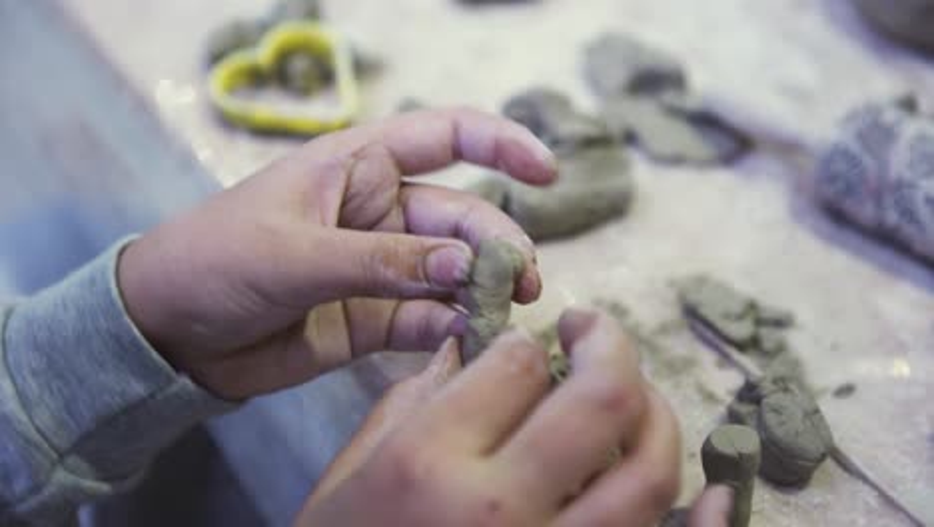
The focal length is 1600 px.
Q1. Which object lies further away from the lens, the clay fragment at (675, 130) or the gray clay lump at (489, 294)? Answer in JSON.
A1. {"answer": "clay fragment"}

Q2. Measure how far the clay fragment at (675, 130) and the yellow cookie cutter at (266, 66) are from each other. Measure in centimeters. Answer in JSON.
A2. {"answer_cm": 16.2}

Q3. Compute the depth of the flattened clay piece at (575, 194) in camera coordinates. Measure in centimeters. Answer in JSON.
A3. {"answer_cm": 56.6}

